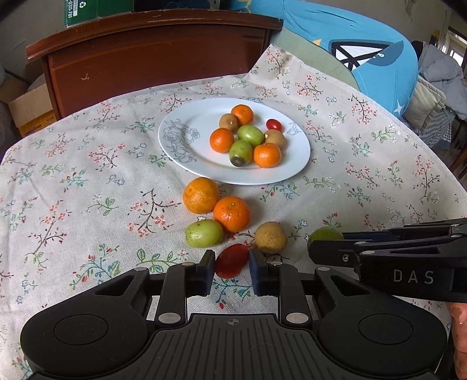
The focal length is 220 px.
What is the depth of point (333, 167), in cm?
28.3
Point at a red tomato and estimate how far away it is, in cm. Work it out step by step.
Position in the image: (231, 260)
Edges: (219, 276), (243, 244)
Apparent span = sqrt((243 - 219)^2 + (276 - 244)^2) = 40 px
Physical span ≈ 3.1 cm
Distance from the camera = focal length * physical span / apparent span = 220 * 3.1 / 40 = 17.1 cm
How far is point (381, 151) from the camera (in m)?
0.304
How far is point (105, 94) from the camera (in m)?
0.306
